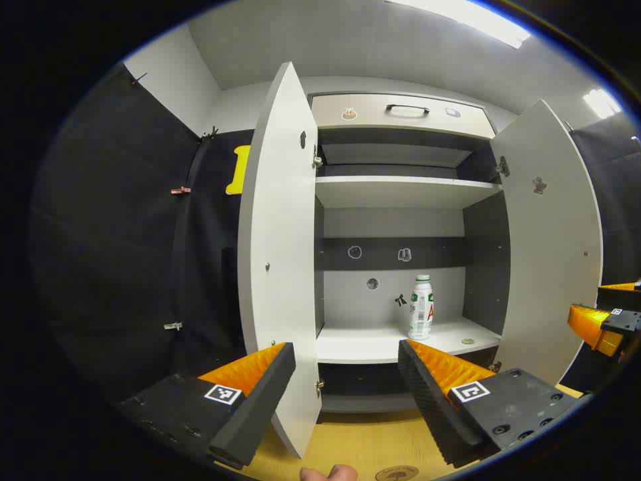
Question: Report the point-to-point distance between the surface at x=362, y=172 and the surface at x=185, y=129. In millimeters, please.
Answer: Estimated: 1004mm.

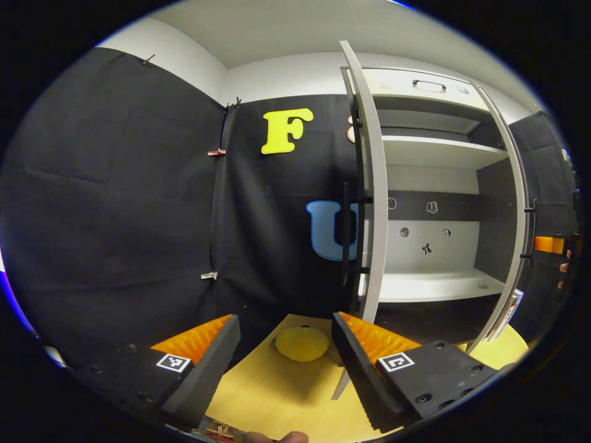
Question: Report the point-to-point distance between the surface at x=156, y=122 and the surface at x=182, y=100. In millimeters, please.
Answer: Estimated: 229mm.

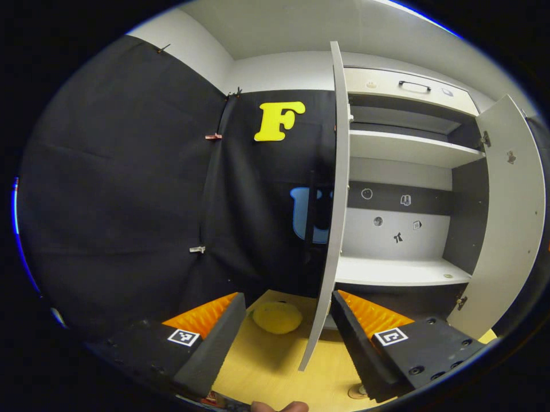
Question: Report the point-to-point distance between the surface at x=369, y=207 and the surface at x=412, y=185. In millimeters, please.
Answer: Estimated: 218mm.

